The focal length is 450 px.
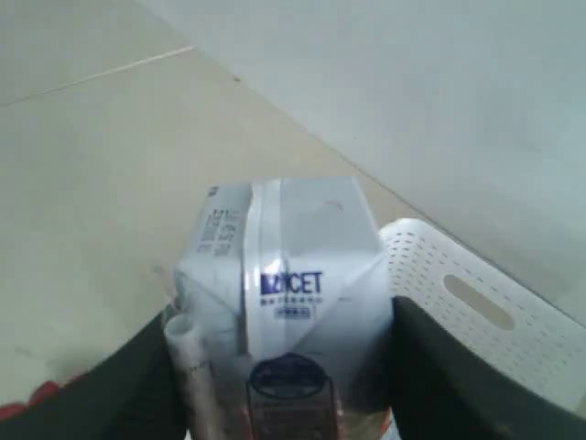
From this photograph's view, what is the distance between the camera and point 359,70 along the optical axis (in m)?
0.45

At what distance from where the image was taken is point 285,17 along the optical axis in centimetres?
50.5

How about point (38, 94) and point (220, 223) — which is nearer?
point (220, 223)

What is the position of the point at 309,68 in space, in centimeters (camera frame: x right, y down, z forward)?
(2.1, -15.0, 50.9)

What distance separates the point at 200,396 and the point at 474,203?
36.2 centimetres

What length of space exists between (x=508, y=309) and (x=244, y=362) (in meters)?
0.26

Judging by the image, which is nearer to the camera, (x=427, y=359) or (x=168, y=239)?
(x=427, y=359)

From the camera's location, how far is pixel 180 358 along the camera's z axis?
92mm

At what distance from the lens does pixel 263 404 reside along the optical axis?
0.09 meters

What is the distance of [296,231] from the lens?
9.4cm

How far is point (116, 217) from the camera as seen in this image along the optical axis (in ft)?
1.52

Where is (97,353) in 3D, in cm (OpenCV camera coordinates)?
(-15.1, 11.8, 35.5)

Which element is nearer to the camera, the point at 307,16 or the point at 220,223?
the point at 220,223

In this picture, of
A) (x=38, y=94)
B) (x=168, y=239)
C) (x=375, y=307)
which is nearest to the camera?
(x=375, y=307)

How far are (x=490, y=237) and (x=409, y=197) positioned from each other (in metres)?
0.09

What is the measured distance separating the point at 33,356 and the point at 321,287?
13.93 inches

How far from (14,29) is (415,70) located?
2.360 feet

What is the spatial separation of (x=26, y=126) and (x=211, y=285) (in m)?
0.59

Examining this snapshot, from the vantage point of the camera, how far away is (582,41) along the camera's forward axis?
0.28 meters

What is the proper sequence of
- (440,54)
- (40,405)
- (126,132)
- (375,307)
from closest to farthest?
(40,405) < (375,307) < (440,54) < (126,132)

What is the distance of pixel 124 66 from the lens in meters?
0.69

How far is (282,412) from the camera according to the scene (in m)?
0.09

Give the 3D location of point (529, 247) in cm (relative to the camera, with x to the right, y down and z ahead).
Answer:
(19.8, 3.7, 37.7)
